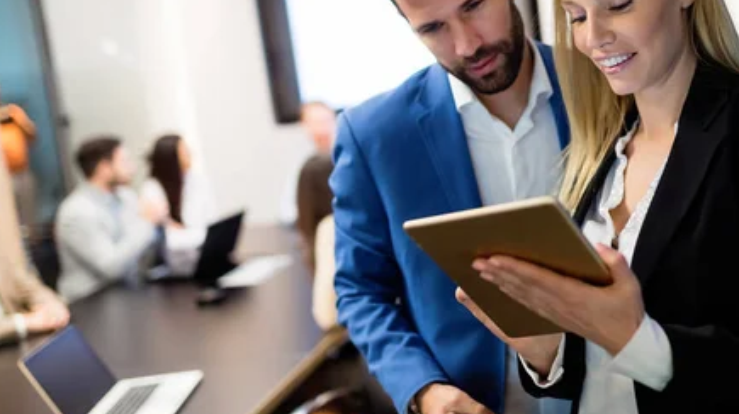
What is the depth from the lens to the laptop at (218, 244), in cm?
385.9
